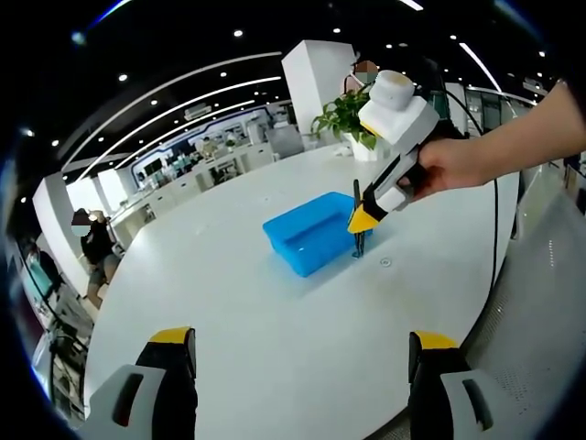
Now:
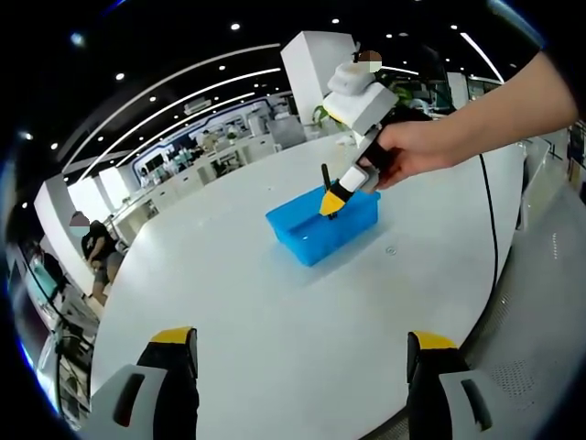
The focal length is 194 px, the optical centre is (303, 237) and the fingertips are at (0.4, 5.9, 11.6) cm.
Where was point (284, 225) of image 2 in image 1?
[280, 235]
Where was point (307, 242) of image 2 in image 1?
[303, 253]
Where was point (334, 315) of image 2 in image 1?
[329, 324]
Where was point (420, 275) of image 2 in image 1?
[415, 286]
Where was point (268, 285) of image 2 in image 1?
[264, 294]
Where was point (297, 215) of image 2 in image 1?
[293, 227]
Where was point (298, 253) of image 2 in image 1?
[293, 264]
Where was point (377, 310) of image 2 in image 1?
[372, 319]
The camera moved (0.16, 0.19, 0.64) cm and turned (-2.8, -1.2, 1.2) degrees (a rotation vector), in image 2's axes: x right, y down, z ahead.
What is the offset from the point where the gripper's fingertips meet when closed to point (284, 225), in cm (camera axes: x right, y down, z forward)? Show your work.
Match in image 1: (280, 235)
Lens distortion: small
With the camera's turn undone = (280, 235) rotated by (2.8, 1.2, -1.2) degrees = (284, 226)
Shift in y = 226 - 225 = 1 px, too small to triangulate
Estimated depth ≈ 35.8 cm
Right of the camera = (x - centre x) · depth / focal length = (284 - 303) · 35.8 / 194 = -3.5 cm
Down from the camera = (y - centre y) · depth / focal length = (225 - 237) · 35.8 / 194 = -2.2 cm
From the fingertips = (right, down, depth) - fingertips = (-3.5, -2.2, 35.8) - (0.4, 5.9, 11.6) = (-3.9, -8.1, 24.2) cm
Between the fingers? no
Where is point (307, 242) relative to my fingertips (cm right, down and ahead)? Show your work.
Match in image 1: (303, 253)
Lens distortion: small
With the camera's turn undone = (303, 253) rotated by (2.8, 1.2, -1.2) degrees = (307, 243)
Shift in y = 243 - 242 = 1 px, too small to triangulate
Estimated depth ≈ 26.3 cm
Right of the camera = (x - centre x) · depth / focal length = (307 - 303) · 26.3 / 194 = 0.5 cm
Down from the camera = (y - centre y) · depth / focal length = (242 - 237) · 26.3 / 194 = 0.7 cm
From the fingertips = (right, down, depth) - fingertips = (0.5, 0.7, 26.3) - (0.4, 5.9, 11.6) = (0.1, -5.2, 14.7) cm
Between the fingers? no
